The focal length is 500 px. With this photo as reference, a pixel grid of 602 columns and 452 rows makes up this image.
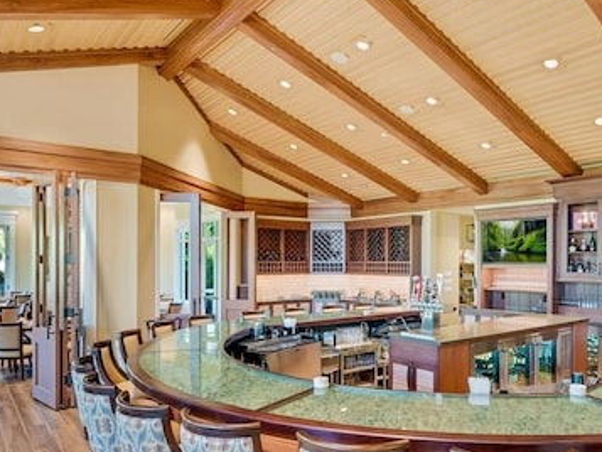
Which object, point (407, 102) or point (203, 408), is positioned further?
point (407, 102)

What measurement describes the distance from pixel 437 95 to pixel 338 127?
212cm

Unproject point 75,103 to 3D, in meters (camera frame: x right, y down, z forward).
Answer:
(-2.79, -1.53, 7.01)

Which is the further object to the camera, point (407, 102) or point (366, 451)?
point (407, 102)

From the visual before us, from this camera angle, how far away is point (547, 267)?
24.6 feet

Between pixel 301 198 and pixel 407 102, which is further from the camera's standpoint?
pixel 301 198

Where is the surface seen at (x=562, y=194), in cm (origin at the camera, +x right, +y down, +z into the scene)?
(402, -49, 721)

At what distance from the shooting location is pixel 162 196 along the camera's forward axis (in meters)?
7.87

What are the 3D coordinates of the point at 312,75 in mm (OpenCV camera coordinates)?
(190, -1862, 6401)

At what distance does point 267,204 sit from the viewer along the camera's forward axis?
11.6 m

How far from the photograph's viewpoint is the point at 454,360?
14.0 feet

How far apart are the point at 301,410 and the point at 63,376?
486 centimetres

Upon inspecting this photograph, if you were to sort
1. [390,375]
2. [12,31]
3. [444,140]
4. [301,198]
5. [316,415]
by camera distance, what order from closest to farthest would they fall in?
1. [316,415]
2. [390,375]
3. [12,31]
4. [444,140]
5. [301,198]

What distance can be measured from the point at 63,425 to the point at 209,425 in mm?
4213

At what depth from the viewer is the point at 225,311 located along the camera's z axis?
9.96 meters

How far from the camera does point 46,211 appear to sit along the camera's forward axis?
22.8 feet

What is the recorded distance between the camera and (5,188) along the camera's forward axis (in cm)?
1248

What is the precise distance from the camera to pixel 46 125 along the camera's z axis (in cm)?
681

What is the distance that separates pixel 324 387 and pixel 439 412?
0.70 m

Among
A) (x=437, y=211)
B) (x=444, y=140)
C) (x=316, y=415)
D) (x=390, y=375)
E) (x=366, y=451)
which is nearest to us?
(x=366, y=451)

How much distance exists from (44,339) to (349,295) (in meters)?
6.52

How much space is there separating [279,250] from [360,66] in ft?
20.3

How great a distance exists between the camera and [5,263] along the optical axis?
14.6 m
